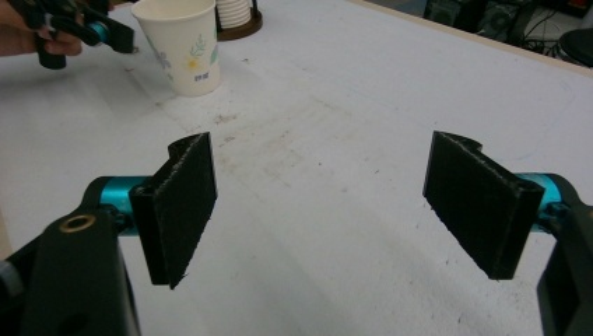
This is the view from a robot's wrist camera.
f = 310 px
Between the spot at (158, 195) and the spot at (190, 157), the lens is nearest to the spot at (158, 195).
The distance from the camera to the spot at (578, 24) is 185 cm.
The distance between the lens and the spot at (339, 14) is 47 cm.
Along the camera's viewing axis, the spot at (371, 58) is 36 cm out.
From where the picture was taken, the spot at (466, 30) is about 142 cm away.
